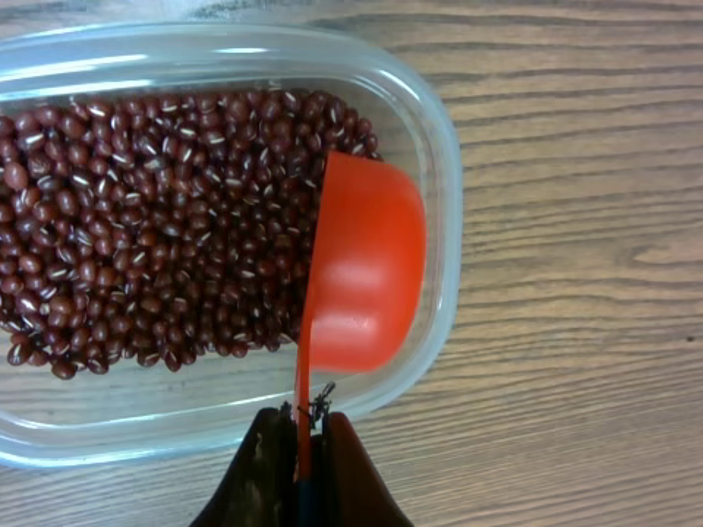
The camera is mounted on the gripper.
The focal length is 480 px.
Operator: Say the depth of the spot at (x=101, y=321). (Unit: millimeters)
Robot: 159
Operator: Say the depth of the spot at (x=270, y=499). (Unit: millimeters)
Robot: 60
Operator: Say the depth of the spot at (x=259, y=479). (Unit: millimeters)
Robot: 64
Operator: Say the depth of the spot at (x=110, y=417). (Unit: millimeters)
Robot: 212
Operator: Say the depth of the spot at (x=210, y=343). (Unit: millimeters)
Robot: 171
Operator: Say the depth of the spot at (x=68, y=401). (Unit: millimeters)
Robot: 204
